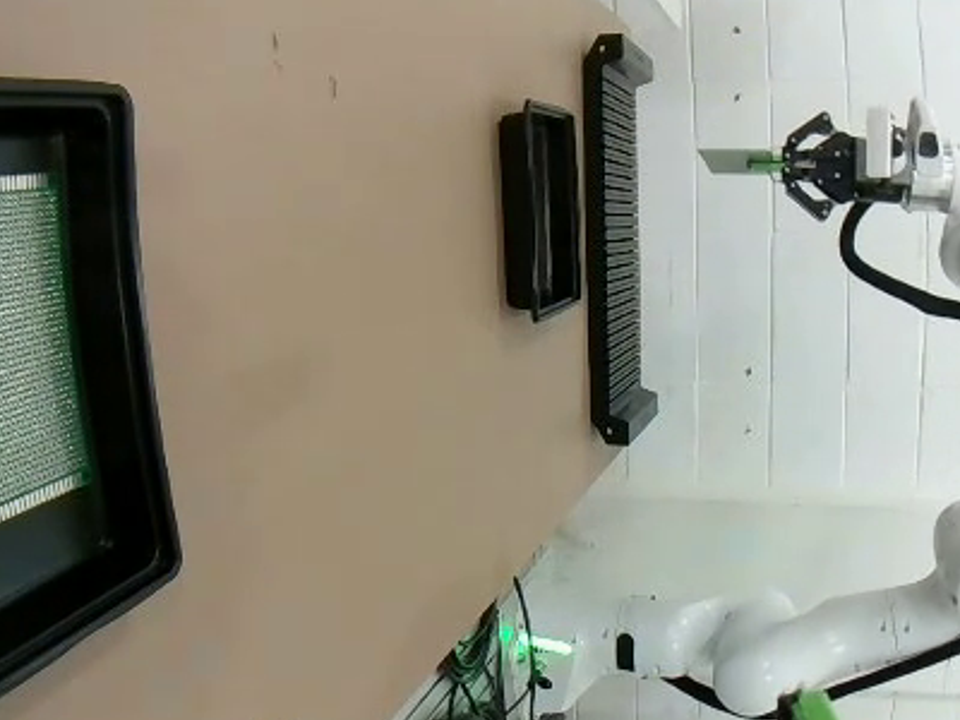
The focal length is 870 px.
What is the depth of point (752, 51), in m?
1.965
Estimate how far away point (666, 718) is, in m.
2.408
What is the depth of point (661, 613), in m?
1.159
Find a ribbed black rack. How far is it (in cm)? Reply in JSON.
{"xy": [615, 66], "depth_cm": 92.7}
